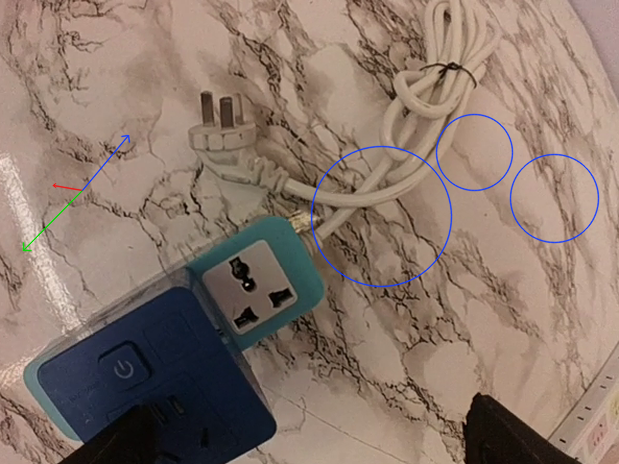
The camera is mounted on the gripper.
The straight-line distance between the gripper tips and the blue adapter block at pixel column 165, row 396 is 43 mm.
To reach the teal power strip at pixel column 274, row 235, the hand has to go left.
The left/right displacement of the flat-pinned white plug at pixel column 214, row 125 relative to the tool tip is 45 mm to the left.
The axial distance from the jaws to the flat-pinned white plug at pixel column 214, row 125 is 119 mm.
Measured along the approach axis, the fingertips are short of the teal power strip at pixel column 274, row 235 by 90 mm.
